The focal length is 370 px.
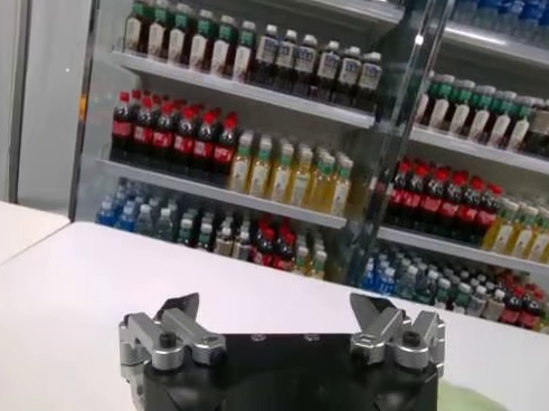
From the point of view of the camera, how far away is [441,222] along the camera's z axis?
4.473ft

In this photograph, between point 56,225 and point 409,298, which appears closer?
point 56,225

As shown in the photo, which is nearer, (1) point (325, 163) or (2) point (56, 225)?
(2) point (56, 225)

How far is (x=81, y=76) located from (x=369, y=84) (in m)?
1.352

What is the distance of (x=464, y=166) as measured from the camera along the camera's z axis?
1.614m

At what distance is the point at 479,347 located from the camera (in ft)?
1.749

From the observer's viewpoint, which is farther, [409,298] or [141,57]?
[409,298]

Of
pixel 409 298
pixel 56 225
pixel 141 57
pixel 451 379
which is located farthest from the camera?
pixel 409 298

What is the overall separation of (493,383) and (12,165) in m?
2.137

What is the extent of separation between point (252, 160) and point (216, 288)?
2.774 ft

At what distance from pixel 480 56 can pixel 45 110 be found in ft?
6.305

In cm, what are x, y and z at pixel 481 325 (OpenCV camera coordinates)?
(33.3, 19.4, 60.5)

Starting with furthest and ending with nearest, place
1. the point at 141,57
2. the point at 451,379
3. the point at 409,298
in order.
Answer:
the point at 409,298
the point at 141,57
the point at 451,379

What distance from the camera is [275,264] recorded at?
1.342m

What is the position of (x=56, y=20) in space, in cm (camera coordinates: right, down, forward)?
(-102.0, -86.4, 167.1)

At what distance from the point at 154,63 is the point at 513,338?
3.837ft

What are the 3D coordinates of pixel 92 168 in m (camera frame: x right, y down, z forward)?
(-0.663, -0.136, 1.305)

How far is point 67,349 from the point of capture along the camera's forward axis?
12.87 inches

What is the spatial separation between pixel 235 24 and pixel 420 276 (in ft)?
3.637

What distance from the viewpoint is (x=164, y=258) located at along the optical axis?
53.3cm

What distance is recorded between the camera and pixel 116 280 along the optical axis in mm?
449

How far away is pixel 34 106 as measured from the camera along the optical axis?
5.772ft

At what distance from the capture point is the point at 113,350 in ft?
1.120
